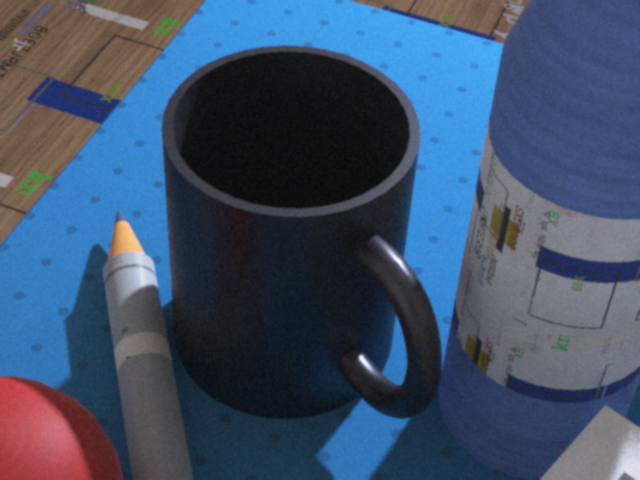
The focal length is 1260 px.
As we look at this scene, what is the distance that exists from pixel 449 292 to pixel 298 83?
0.098 m

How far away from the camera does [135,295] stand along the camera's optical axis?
0.411 m

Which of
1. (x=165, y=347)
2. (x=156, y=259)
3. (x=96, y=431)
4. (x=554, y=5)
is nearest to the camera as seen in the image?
(x=554, y=5)

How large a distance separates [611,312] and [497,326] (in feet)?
0.110

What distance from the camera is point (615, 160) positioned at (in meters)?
0.294

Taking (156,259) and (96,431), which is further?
(156,259)

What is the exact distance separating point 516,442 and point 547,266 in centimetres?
7.7

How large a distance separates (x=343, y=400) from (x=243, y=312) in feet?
0.185

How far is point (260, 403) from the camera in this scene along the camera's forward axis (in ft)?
1.301

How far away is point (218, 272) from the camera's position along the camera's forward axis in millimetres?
360

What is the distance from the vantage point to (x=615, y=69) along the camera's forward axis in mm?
283

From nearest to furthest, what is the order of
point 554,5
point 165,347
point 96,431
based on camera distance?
point 554,5 < point 96,431 < point 165,347

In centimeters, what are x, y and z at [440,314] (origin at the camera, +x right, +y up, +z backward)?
(4.2, -2.6, -43.5)

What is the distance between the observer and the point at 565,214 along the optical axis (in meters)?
0.310

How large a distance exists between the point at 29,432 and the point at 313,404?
0.106m

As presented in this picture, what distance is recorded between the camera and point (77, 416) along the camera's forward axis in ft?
1.096

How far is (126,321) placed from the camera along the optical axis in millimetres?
405

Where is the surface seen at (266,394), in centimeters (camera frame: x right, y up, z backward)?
(-1.7, -4.8, -39.3)

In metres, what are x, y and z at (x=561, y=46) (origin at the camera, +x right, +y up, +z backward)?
(0.056, 0.045, -0.289)

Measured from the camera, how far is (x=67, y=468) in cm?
31.9

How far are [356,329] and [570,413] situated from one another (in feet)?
0.222

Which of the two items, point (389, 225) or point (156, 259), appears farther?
point (156, 259)
